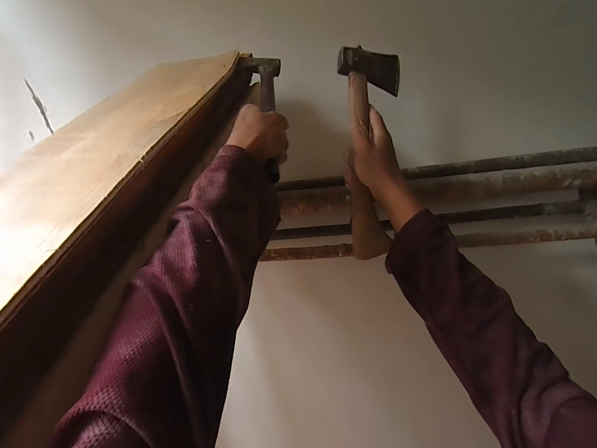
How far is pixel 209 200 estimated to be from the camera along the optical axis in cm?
22.0

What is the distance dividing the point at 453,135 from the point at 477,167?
72 millimetres

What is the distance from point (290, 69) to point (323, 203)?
48.0 centimetres

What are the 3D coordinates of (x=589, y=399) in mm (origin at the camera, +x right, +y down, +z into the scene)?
(250, 151, 232)

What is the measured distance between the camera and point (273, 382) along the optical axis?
0.551 metres

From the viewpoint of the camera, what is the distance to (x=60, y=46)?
0.623 metres

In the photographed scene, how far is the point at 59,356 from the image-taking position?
177 mm

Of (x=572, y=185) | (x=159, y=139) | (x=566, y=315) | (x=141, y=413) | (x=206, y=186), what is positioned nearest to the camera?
(x=141, y=413)

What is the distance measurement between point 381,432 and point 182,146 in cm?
66.1

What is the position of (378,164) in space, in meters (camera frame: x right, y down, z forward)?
(0.104, -0.078, 0.353)

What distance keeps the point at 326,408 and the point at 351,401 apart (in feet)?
0.192

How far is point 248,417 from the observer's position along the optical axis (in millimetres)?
541

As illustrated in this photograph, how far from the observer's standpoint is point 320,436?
21.64 inches

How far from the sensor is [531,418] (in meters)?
0.229

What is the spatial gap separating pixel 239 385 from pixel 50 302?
18.23 inches

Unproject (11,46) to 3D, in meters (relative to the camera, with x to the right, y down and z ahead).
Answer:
(-0.673, -0.417, 0.634)

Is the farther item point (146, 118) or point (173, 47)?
point (173, 47)

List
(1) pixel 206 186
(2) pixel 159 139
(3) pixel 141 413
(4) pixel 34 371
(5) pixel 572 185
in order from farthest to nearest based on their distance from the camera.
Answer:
(5) pixel 572 185 > (2) pixel 159 139 > (1) pixel 206 186 > (4) pixel 34 371 > (3) pixel 141 413

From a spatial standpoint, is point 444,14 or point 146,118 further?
point 444,14

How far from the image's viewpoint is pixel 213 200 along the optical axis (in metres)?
0.219

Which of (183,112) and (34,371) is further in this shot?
(183,112)

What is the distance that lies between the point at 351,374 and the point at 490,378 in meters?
0.368

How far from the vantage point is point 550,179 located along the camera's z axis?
0.421m
